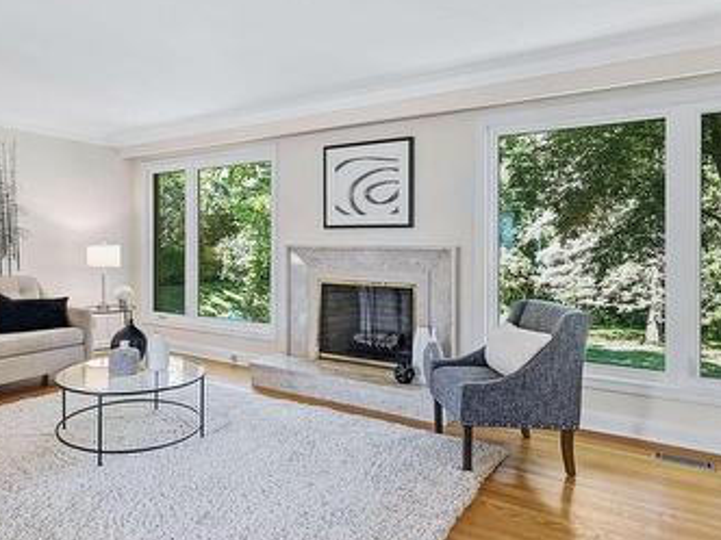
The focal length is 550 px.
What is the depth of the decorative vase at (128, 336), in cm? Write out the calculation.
Edge pixels: (110, 341), (146, 352)
Real size ≈ 25.0 cm
Size in the image = √((146 − 110)² + (352 − 341)²) = 38 px
Depth = focal length × real size ÷ size in the image = 550 × 25.0 ÷ 38 = 361.8 cm
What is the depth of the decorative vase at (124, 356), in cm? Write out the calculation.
Edge pixels: (125, 340), (125, 376)
Real size ≈ 21.2 cm
Size in the image = 376 − 340 = 36 px
Depth = focal length × real size ÷ size in the image = 550 × 21.2 ÷ 36 = 323.9 cm
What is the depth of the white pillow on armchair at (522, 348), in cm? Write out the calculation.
Edge pixels: (485, 341), (549, 341)
Real size ≈ 35.0 cm
Size in the image = 549 − 485 = 64 px
Depth = focal length × real size ÷ size in the image = 550 × 35.0 ÷ 64 = 300.8 cm
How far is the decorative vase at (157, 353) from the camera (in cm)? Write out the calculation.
Edge pixels: (159, 334), (155, 372)
Real size ≈ 22.3 cm
Size in the image = √((159 − 155)² + (372 − 334)²) = 38 px
Depth = focal length × real size ÷ size in the image = 550 × 22.3 ÷ 38 = 322.8 cm
